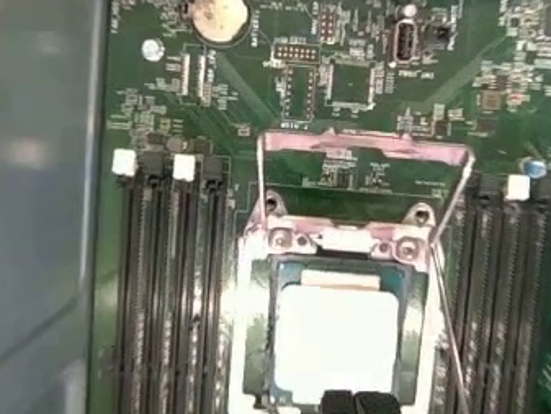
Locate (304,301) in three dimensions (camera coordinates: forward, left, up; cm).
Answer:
(23.8, -1.1, -3.4)

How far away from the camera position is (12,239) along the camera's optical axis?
183mm

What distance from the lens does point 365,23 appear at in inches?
9.14

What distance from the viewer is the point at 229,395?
252 millimetres

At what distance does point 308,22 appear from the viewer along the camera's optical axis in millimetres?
233

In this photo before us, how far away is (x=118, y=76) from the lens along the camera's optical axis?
239 millimetres

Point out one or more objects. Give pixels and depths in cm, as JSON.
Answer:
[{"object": "plate", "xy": [363, 153], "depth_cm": 23.9}, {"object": "cpu", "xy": [331, 333], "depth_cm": 23.9}, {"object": "board", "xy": [533, 64], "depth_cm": 23.1}]

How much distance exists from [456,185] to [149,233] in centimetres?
11.5

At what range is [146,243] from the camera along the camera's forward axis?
0.24 metres

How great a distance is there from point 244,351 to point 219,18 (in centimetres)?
12.2

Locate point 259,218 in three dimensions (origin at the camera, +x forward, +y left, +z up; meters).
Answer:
(0.242, 0.006, -0.004)

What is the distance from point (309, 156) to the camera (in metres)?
0.24

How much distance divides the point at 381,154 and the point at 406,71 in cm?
3.2

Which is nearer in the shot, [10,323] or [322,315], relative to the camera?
[10,323]

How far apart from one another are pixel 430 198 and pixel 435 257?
22 mm

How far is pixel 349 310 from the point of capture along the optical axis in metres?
0.24

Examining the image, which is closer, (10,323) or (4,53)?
(4,53)

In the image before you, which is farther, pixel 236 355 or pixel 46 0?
pixel 236 355
